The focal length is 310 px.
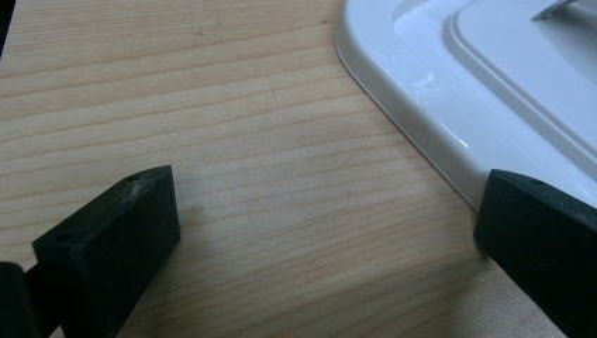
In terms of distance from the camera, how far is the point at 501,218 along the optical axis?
7.3 centimetres

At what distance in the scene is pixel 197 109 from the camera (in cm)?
11.7

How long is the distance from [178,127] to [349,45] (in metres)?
0.072

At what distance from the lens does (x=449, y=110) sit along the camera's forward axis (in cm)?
10.1

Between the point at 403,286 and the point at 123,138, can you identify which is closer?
the point at 403,286

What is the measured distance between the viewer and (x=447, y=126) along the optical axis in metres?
0.099

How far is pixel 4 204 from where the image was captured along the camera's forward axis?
0.331 feet

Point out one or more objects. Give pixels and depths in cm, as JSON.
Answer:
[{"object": "white lid", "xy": [480, 92], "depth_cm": 11.3}]

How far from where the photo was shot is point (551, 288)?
62 millimetres

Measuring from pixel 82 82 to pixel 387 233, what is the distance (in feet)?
0.428

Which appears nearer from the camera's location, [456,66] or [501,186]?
[501,186]

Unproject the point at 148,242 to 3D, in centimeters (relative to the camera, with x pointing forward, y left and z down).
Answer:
(7.3, 3.6, 1.8)

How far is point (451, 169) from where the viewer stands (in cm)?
10.2

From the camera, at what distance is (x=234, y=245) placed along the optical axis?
0.096 metres

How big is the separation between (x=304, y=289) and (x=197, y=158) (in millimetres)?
57

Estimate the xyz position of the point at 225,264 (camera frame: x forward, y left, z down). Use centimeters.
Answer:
(9.3, 2.2, 2.9)

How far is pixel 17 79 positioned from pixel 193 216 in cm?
9.7
